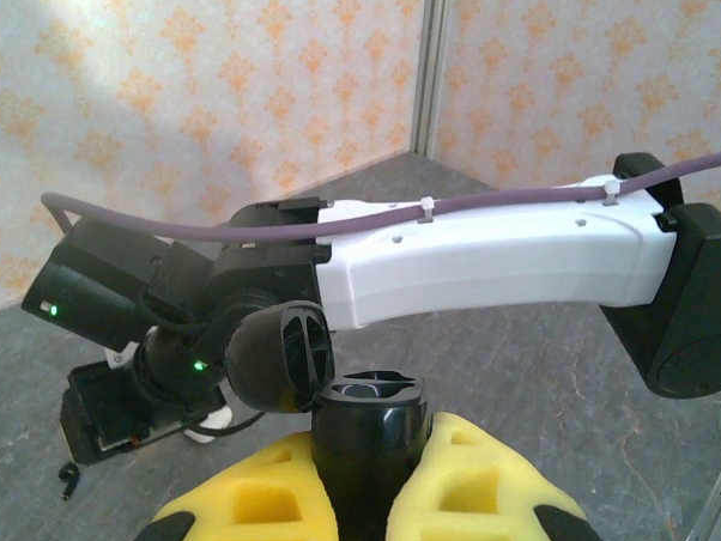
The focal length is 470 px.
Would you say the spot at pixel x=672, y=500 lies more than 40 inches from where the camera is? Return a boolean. false
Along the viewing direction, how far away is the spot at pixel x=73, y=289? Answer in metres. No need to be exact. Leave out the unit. 0.25
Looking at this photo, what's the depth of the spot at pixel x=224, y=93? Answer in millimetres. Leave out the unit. 689
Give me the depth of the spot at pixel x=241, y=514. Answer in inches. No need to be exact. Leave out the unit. 3
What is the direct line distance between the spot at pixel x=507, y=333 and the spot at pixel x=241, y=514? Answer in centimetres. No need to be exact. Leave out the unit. 56
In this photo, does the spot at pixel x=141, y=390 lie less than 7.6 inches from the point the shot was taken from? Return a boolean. false
